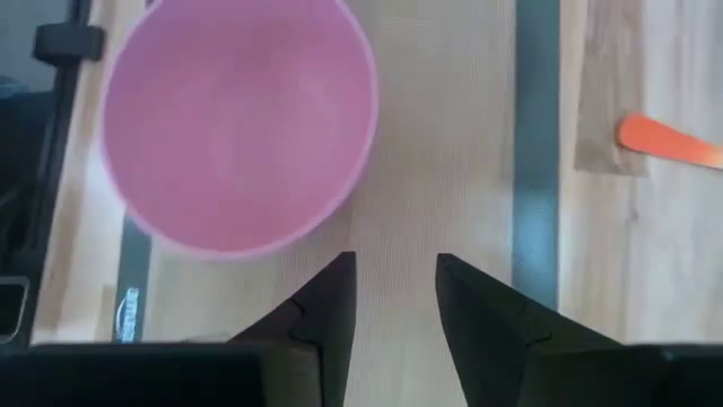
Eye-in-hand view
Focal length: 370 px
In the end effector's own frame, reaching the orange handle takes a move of 15.3 centimeters to the right, 2.0 centimeters up and 11.4 centimeters forward.
